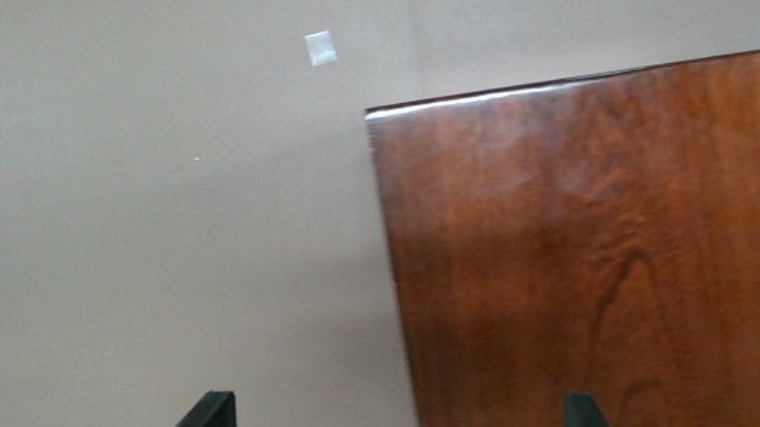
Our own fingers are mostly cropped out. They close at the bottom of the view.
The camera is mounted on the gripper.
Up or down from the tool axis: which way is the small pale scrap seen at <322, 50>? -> You'd move up.
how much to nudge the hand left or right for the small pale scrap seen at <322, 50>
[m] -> From here, 0.102m to the left.
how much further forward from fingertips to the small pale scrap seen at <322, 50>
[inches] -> 15.5in ahead.
